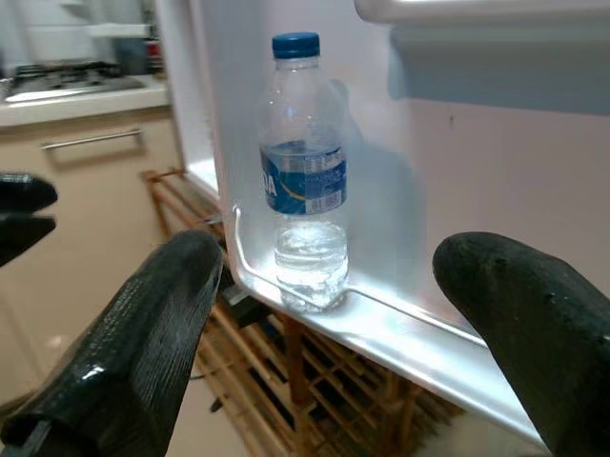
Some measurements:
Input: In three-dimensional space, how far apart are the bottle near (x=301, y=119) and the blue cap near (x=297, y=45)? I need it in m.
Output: approx. 0.042 m
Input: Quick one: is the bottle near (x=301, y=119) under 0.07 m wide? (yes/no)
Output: yes
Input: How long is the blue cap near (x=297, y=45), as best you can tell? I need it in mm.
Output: approx. 27 mm
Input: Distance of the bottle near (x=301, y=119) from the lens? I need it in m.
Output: approx. 0.241 m
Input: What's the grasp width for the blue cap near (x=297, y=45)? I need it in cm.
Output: approx. 1.4 cm
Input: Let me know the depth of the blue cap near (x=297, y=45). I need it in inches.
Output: approx. 8.9 in
